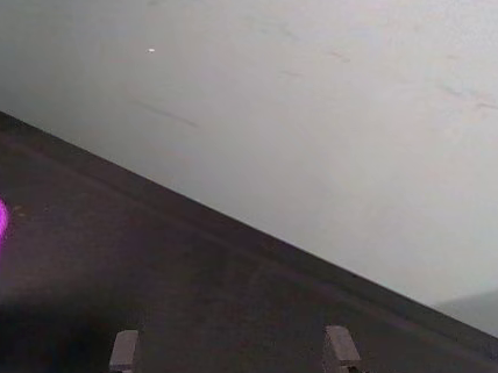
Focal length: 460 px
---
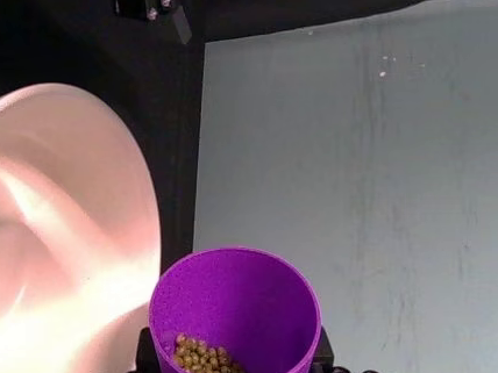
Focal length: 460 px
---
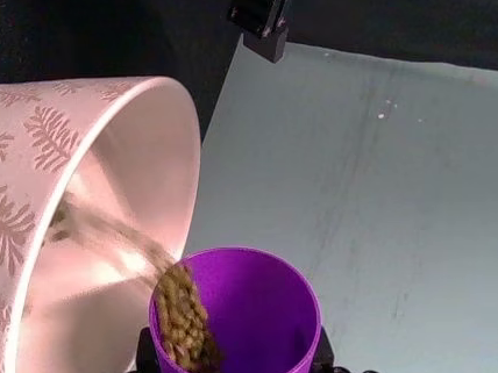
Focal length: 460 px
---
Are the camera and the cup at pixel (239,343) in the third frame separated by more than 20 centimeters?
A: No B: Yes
A
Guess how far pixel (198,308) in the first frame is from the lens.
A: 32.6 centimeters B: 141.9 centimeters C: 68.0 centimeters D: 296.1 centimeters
A
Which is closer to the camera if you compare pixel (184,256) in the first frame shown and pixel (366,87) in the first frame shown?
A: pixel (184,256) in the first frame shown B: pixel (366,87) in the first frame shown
A
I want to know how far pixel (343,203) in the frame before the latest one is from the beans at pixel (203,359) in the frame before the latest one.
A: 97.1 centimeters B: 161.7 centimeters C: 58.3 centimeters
C
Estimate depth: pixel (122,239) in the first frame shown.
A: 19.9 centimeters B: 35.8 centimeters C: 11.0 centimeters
B
